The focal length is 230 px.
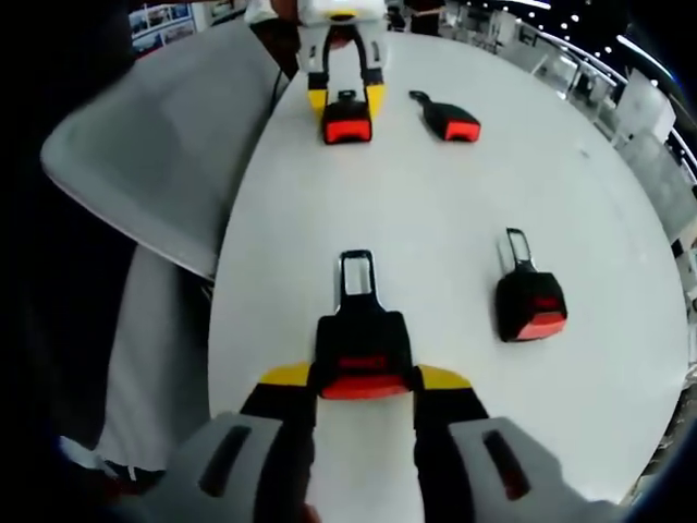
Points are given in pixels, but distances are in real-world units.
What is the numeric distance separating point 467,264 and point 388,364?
9.6cm

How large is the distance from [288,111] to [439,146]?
0.213 meters

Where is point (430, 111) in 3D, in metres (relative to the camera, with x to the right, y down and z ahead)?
(0.091, -0.188, 0.223)

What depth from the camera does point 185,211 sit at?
14.3 cm

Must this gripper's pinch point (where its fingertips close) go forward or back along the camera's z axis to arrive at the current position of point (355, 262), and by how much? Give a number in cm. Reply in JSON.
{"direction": "forward", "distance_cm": 3.1}

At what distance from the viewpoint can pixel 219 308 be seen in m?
0.143

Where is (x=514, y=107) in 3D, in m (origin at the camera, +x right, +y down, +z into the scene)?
(0.337, -0.340, 0.312)

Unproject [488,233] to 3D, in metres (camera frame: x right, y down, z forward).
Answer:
(0.109, -0.028, 0.167)

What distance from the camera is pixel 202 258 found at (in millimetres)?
154

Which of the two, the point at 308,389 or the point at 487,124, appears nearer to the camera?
the point at 308,389

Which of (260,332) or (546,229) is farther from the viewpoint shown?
(546,229)

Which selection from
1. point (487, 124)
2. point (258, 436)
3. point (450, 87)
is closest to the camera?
point (258, 436)

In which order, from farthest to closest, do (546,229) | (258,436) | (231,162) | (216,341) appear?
1. (231,162)
2. (546,229)
3. (216,341)
4. (258,436)

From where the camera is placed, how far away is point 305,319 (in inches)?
5.53

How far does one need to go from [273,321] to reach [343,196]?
112 millimetres

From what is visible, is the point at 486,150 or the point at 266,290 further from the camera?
the point at 486,150

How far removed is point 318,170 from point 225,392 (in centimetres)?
19.7

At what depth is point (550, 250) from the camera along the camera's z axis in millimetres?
160

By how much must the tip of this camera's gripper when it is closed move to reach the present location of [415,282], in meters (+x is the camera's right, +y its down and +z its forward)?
(0.036, -0.051, 0.025)

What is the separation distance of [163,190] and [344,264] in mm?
149

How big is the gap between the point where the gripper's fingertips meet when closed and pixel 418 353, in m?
0.036

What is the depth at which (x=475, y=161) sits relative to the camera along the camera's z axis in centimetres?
20.8

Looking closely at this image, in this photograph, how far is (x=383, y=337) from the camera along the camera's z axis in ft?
0.385

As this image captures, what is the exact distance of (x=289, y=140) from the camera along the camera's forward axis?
8.93 inches

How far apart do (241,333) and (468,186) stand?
225mm

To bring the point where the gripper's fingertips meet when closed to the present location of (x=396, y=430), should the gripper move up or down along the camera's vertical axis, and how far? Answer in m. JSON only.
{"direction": "down", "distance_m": 0.035}

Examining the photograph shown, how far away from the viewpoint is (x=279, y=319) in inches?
5.53
